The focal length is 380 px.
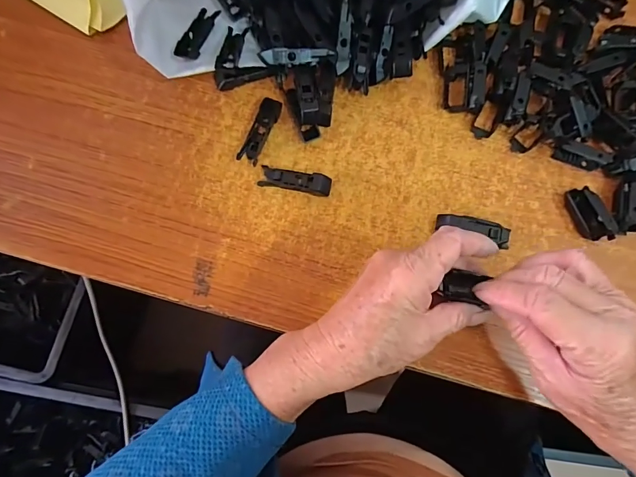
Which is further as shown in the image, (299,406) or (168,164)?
(168,164)

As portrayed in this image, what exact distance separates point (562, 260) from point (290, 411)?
196 millimetres

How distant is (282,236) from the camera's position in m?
0.361

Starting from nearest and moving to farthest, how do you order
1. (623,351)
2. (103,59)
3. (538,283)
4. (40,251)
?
(623,351), (538,283), (40,251), (103,59)

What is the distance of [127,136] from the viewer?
372mm

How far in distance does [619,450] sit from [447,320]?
0.116m

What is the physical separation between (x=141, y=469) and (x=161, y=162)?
0.257 m

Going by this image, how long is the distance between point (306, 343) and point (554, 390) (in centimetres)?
15.3

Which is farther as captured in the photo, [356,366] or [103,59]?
[103,59]

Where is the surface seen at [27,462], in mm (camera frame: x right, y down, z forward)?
(-516, 398, 681)

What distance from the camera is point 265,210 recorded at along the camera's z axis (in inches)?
14.36

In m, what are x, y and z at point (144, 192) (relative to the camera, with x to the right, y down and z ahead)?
(-0.165, -0.044, 0.364)

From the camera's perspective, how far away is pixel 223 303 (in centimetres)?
34.5

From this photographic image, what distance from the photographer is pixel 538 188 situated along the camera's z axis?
0.371 metres

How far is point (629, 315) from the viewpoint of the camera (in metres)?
0.214

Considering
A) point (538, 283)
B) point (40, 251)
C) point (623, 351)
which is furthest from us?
point (40, 251)

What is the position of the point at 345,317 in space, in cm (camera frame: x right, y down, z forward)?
(1.8, 5.1, 24.5)

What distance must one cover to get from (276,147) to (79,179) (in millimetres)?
190

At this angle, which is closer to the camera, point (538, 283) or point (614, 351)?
point (614, 351)

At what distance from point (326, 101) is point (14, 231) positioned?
31.3cm

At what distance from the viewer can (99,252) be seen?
13.84 inches

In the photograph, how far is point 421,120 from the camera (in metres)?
0.383

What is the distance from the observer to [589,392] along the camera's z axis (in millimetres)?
217
